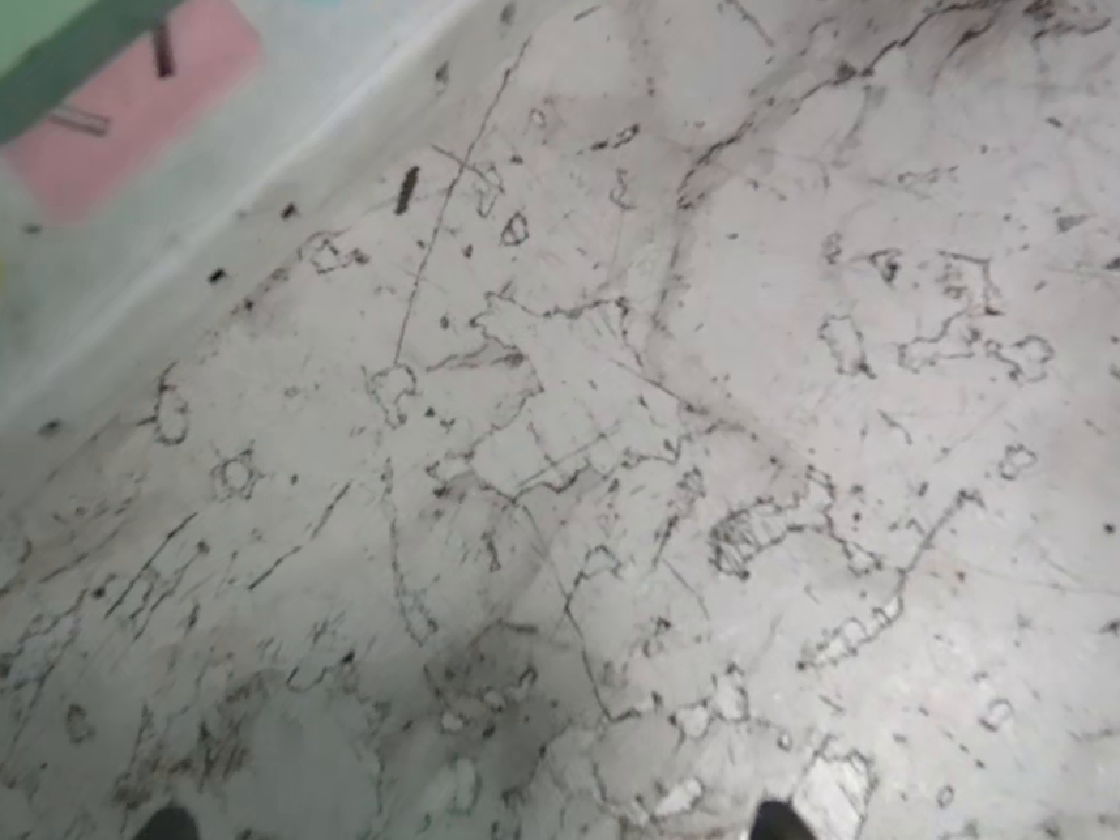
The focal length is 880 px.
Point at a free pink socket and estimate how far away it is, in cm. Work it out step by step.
Pixel: (131, 111)
Edges: (32, 191), (245, 22)
Apparent size = sqrt((245 - 32)**2 + (191 - 22)**2) = 272 px
True size ~ 3.2 cm
Depth = focal length * true size / apparent size = 880 * 3.2 / 272 = 10.4 cm
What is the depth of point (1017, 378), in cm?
13.6
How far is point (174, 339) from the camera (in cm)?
12.3
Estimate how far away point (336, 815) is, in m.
0.123
